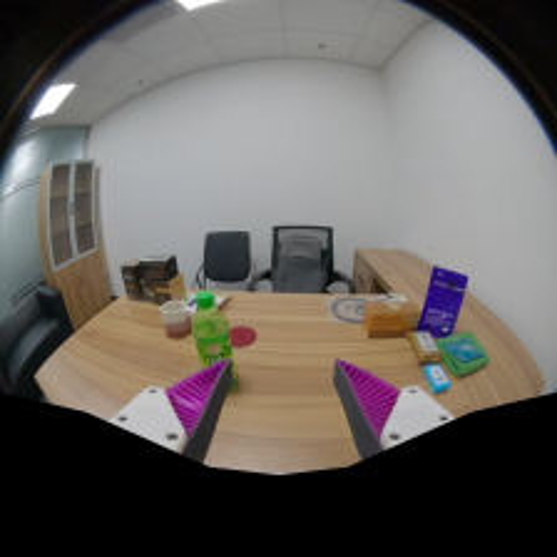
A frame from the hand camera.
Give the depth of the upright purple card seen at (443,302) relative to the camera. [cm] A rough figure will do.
Roughly 47 cm.
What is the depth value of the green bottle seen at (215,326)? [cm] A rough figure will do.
Estimated at 32 cm.
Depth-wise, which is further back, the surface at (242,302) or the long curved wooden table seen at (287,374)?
the surface at (242,302)
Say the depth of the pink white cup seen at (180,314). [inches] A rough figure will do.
Its depth is about 20 in.
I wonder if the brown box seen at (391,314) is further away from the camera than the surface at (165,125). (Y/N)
N
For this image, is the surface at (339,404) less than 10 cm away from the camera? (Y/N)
N
